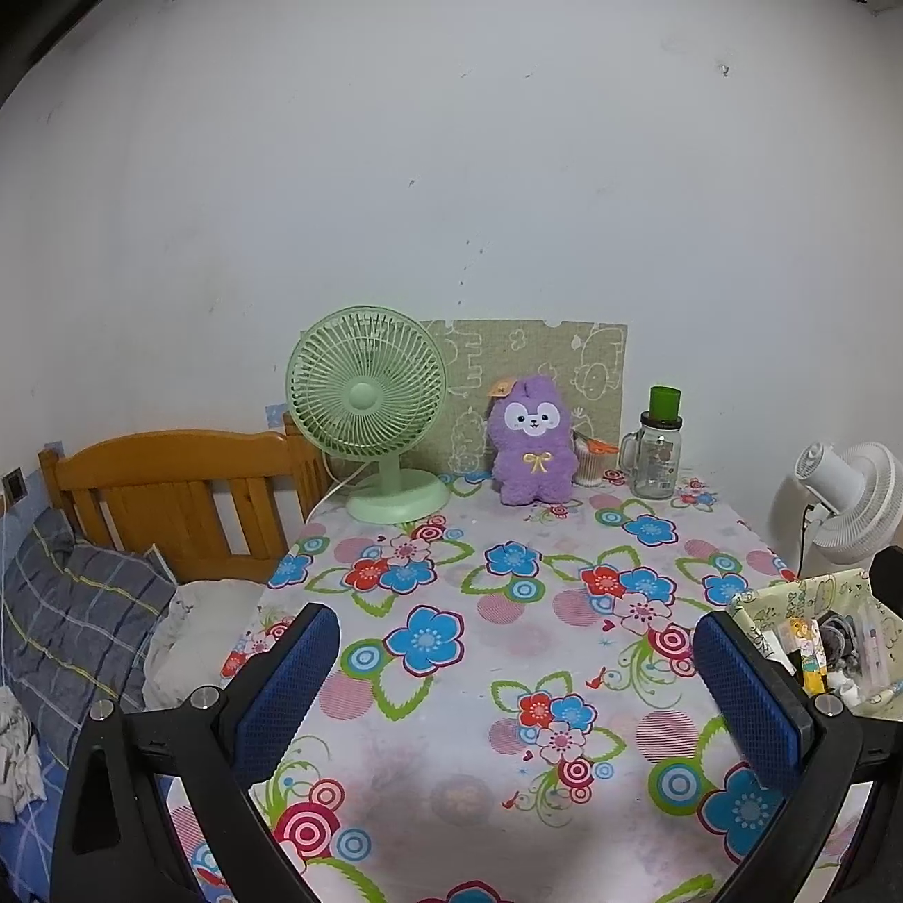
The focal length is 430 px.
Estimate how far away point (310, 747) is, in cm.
28.5
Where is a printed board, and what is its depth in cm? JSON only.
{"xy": [579, 361], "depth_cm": 74.8}
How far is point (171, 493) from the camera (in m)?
0.719
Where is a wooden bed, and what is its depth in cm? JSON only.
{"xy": [162, 486], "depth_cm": 70.9}
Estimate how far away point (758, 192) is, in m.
0.608
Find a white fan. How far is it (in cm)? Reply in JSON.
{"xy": [850, 500], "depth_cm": 70.2}
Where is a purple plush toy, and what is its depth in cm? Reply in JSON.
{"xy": [534, 441], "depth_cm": 67.7}
